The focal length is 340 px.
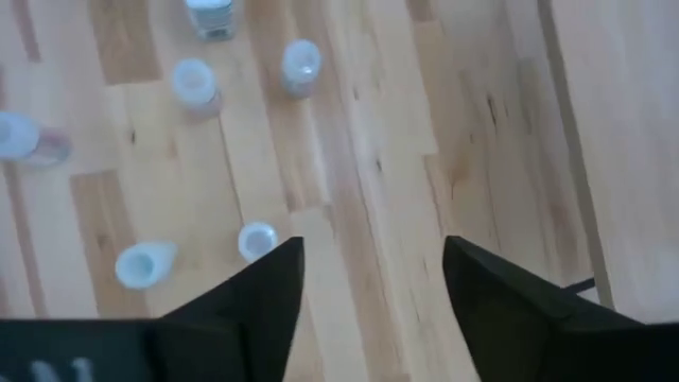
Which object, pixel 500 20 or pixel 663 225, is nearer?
pixel 663 225

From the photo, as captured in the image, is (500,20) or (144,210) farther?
(500,20)

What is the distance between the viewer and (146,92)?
314 mm

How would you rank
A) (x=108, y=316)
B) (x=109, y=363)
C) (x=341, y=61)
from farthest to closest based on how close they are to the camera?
1. (x=341, y=61)
2. (x=108, y=316)
3. (x=109, y=363)

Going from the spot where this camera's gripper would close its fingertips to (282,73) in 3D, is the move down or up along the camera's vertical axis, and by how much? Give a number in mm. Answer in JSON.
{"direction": "up", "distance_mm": 129}

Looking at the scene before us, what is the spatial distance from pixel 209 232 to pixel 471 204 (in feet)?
0.927

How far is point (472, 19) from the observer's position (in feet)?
1.337

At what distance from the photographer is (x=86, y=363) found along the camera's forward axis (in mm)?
37

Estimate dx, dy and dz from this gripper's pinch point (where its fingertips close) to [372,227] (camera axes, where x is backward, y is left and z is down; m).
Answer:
(-0.254, -0.020, 0.017)

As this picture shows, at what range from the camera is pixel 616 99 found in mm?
261

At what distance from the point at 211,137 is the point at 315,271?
16.4cm

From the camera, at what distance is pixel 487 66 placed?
409mm

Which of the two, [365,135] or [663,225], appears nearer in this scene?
[663,225]

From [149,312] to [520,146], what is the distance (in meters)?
0.436

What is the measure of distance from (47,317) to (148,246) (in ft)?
0.404

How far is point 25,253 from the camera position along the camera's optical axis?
28.4 centimetres

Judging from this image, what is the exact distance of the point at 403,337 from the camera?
1.198ft

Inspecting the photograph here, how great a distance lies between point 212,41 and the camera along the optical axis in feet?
1.087

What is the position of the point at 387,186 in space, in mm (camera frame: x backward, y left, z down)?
(-369, -47, -9)

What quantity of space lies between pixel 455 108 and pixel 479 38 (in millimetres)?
94

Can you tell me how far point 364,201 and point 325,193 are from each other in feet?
0.140

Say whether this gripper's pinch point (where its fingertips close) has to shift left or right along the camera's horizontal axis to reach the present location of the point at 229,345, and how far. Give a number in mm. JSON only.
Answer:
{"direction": "left", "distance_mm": 29}

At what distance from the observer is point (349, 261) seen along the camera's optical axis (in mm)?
355

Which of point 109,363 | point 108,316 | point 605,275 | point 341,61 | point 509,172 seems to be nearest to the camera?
point 109,363

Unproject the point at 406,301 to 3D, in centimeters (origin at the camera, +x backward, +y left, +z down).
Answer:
(-36.8, -6.8, 11.5)

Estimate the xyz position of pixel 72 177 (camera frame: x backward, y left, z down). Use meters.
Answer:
(-0.296, 0.235, -0.014)

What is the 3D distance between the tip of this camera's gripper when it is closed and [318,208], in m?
0.243
